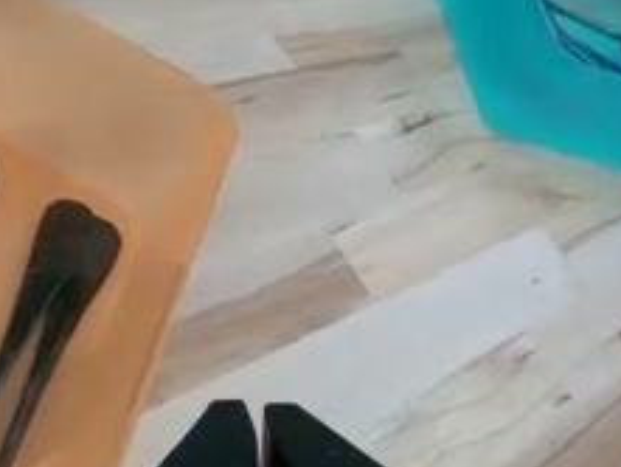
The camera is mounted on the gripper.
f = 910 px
<question>For this image, determine the depth of pixel x=439, y=358. Answer in a sentence.</question>
<answer>The camera is 0.423 metres from pixel x=439, y=358.</answer>
<question>Range to pixel x=518, y=144? Tell me briefly.</question>
<answer>Maybe 0.566 metres.</answer>
<question>Pixel x=403, y=234 — depth? Answer in a sentence.</question>
<answer>I'd estimate 0.460 metres.</answer>
<question>Work out whether pixel x=375, y=324 or pixel x=602, y=333 is the more distant one. Answer in a sentence.</question>
<answer>Pixel x=602, y=333 is further.</answer>
